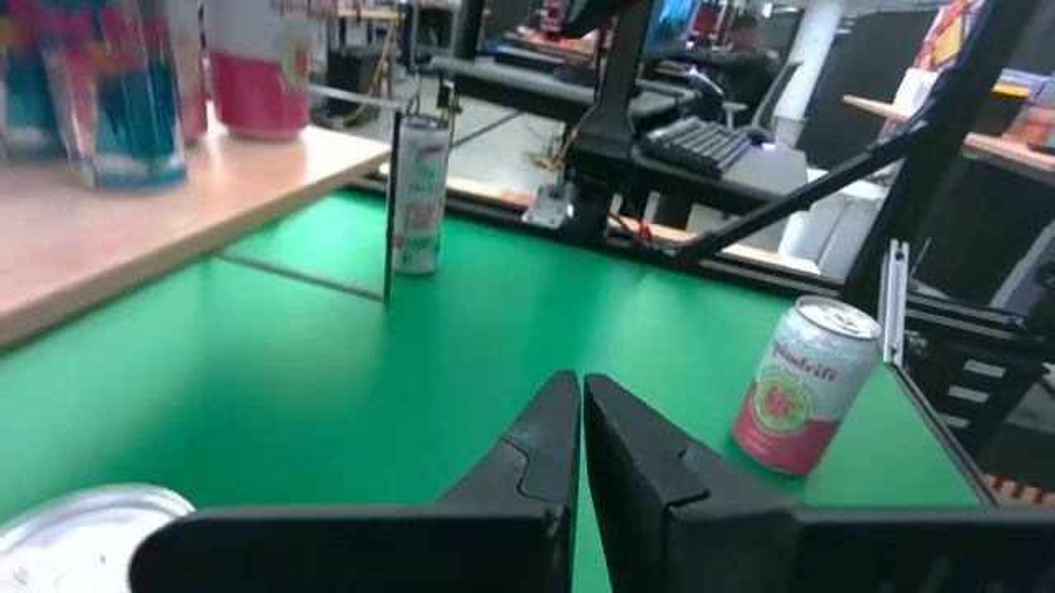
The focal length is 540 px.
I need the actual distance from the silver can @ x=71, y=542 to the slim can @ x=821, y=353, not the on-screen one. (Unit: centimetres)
That's roughly 36.9cm.
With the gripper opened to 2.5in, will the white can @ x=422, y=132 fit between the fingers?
Yes.
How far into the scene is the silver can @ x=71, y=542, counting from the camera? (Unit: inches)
Around 5.4in.
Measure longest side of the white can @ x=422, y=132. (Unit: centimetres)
Estimated 15.5cm.
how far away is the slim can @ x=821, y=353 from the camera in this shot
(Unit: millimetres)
Roughly 342mm.
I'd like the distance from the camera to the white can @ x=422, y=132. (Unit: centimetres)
Close to 48.7cm.
